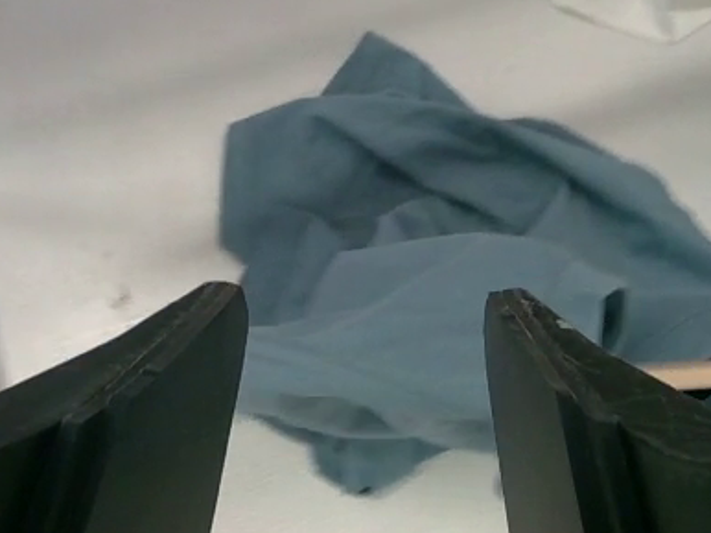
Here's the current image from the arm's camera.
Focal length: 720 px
Pick the nearer of pixel 61,408 and pixel 448,196.
(a) pixel 448,196
(b) pixel 61,408
b
How far is pixel 361,498 from where the picture was taken?
(a) 2463 millimetres
(b) 843 millimetres
(c) 1441 millimetres
(d) 494 millimetres
d
What's the distance to pixel 153,52 from the camera position?
(a) 957 millimetres
(b) 562 millimetres
b
what depth is pixel 30,207 at
(a) 539 millimetres
(b) 340 millimetres
a
Find the distance between pixel 104,13 and the camera.
(a) 351 millimetres
(b) 569 millimetres
b
